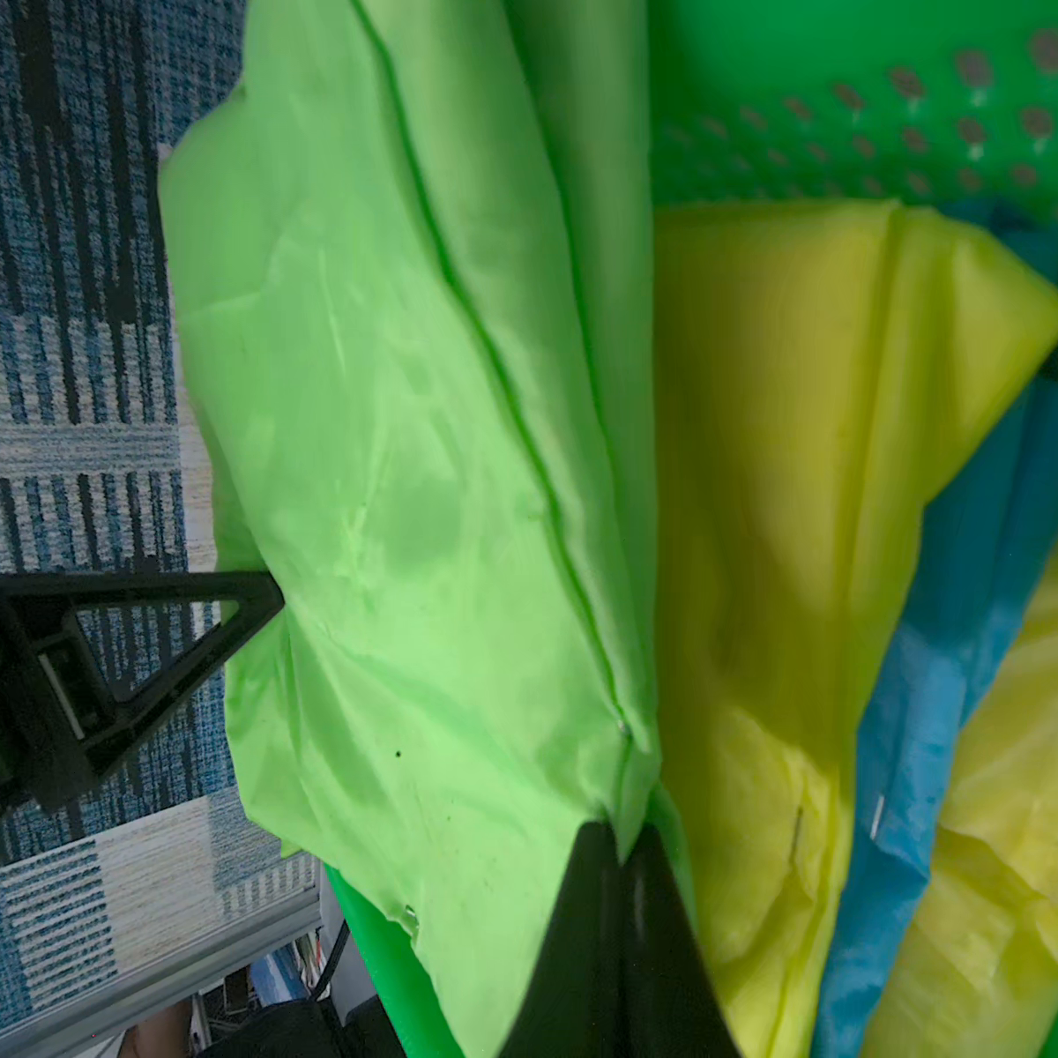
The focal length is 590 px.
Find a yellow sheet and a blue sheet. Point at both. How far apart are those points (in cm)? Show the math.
Yellow sheet: at (859, 328), depth ≈ 8.3 cm
Blue sheet: at (994, 516), depth ≈ 10.0 cm
Gap across the image ≈ 3.8 cm
Depth gap = 10.0 - 8.3 = 1.7 cm
Total distance = sqrt(gap across the image^2 + depth gap^2) = sqrt(3.8^2 + 1.7^2) = 4.2 cm
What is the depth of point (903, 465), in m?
0.087
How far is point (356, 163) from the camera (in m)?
0.088
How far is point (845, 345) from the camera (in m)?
0.084
